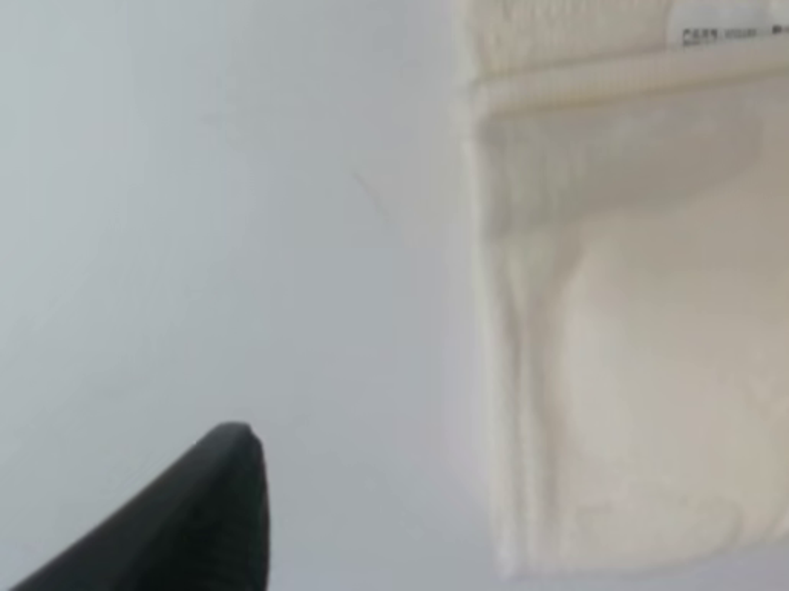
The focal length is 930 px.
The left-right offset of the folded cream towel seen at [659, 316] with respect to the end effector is 33 mm right.
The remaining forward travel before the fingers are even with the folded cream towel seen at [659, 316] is 81 mm.
